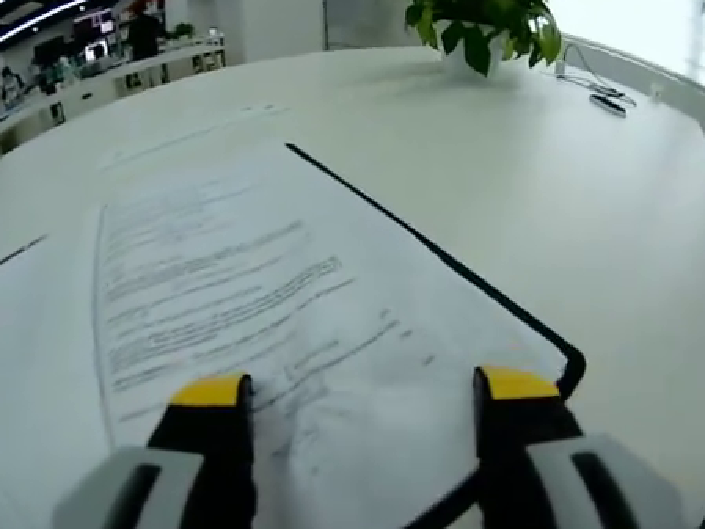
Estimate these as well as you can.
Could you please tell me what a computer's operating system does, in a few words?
Manages its hardware and software
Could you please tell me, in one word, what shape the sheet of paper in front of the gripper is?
Rectangular
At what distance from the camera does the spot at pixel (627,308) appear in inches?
roughly 6 inches
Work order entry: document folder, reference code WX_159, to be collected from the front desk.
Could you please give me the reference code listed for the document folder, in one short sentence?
The reference code for the document folder is WX_159.
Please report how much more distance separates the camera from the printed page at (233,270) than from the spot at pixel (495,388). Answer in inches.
roughly 3 inches
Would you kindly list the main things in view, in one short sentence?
In view are a white table, papers with a black edge, a leafy green plant, a cable and two yellow-tipped gripper fingers.
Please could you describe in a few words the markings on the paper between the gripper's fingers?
Rows of small dark text
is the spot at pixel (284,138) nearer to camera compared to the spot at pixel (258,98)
yes
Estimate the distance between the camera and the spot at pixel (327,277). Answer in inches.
roughly 7 inches
